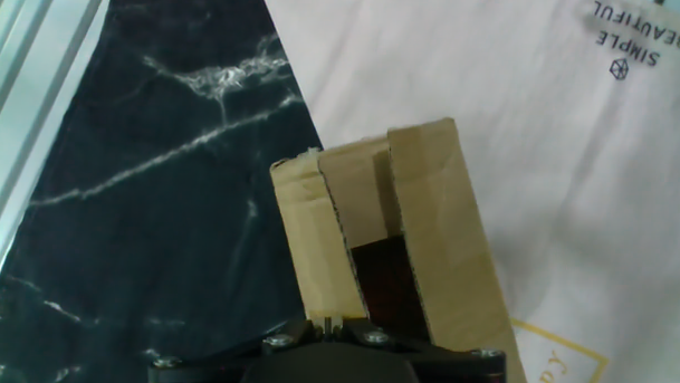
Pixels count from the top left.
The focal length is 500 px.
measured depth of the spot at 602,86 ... 17 in
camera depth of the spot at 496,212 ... 17 in
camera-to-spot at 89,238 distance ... 17 in
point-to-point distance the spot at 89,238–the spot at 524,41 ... 16 in
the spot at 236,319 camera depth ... 17 in
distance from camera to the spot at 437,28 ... 17 in
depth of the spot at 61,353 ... 17 in
